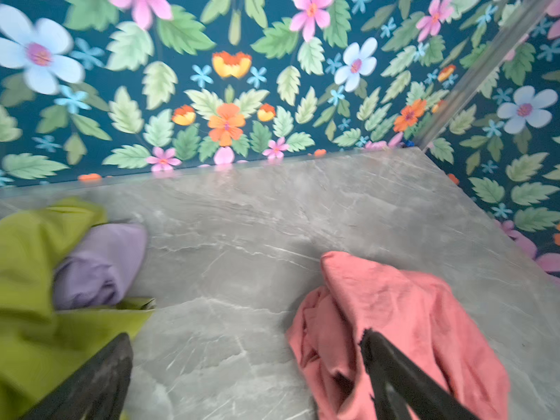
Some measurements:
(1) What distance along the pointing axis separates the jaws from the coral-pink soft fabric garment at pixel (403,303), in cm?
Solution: 14.6 cm more.
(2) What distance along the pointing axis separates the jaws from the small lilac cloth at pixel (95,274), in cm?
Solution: 14.0 cm more.
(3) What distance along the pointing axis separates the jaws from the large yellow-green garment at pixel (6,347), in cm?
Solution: 5.3 cm more.
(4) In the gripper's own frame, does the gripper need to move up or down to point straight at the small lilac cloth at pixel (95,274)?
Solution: In the gripper's frame, pointing straight at the small lilac cloth at pixel (95,274) requires the gripper to move down.
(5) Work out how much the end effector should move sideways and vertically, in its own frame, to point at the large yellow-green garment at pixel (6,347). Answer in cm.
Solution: The sideways and vertical offset from the gripper's axis to the large yellow-green garment at pixel (6,347) is 17.9 cm left and 7.3 cm down.
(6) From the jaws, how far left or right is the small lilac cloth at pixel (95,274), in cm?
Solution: From here, 16.6 cm left.
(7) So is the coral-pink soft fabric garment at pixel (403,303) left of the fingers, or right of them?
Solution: From what I can see, right.
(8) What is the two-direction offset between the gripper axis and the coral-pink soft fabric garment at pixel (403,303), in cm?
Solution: To center the coral-pink soft fabric garment at pixel (403,303) on the tool axis, the gripper moves 18.9 cm right and 13.5 cm down.
